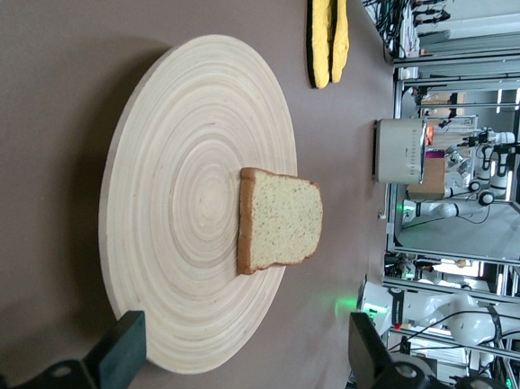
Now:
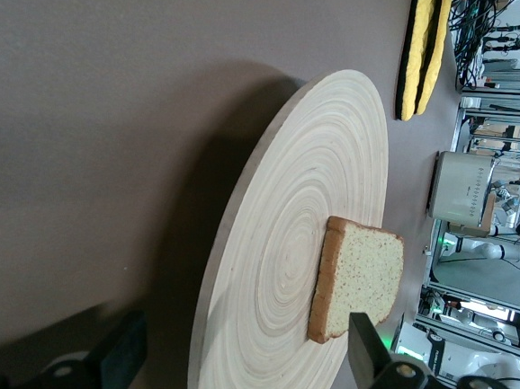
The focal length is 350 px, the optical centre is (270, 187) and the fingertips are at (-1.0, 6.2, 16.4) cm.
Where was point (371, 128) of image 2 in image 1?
[264, 88]
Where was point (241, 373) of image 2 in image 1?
[167, 290]
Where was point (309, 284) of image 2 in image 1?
[231, 226]
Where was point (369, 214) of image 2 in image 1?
[283, 165]
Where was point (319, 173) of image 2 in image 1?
[220, 128]
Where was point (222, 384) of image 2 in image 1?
[145, 293]
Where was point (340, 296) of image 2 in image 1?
[260, 233]
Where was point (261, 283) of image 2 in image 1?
[175, 218]
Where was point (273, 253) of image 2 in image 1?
[183, 194]
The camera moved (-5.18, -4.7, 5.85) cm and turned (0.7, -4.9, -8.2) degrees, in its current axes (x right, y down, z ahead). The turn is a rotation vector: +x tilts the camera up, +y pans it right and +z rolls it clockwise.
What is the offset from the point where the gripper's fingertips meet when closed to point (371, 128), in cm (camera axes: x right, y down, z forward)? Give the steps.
Match in image 1: (264, 88)
Lens distortion: small
Without the rotation = (264, 88) rotated by (-0.7, 4.9, 8.2) degrees = (308, 95)
Disparity in x = 308 - 371 = -63 px
Pixels from centre = 308 - 270 = 38 px
Depth = (focal length * move right - pixels from centre * move ahead) / disparity = (350 * (-5.18) - 38 * 5.85) / (-63) = (-1813 - 222.3) / (-63) = -2035.3 / (-63) = 32.3 cm
Right of the camera = (x - centre x) * depth / focal length = (371 - 270) * 32.3 / 350 = 9.3 cm
Down from the camera = (y - centre y) * depth / focal length = (128 - 187) * 32.3 / 350 = -5.4 cm
From the fingertips = (right, down, depth) - fingertips = (9.3, -5.4, 32.3) - (-1.0, 6.2, 16.4) = (10.3, -11.6, 15.9) cm
Between the fingers? no
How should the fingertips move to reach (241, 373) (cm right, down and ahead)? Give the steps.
Match in image 1: (167, 290)
Lens distortion: small
Without the rotation = (167, 290) rotated by (-0.7, 4.9, 8.2) degrees = (185, 279)
Disparity in y = 279 - 373 = -94 px
Pixels from centre = 279 - 187 = 92 px
Depth = (focal length * move down - pixels from centre * move ahead) / disparity = (350 * (-4.7) - 92 * 5.85) / (-94) = (-1645 - 538.2) / (-94) = -2183.2 / (-94) = 23.2 cm
Right of the camera = (x - centre x) * depth / focal length = (241 - 270) * 23.2 / 350 = -1.9 cm
Down from the camera = (y - centre y) * depth / focal length = (373 - 187) * 23.2 / 350 = 12.3 cm
From the fingertips = (right, down, depth) - fingertips = (-1.9, 12.3, 23.2) - (-1.0, 6.2, 16.4) = (-0.9, 6.1, 6.8) cm
Between the fingers? no
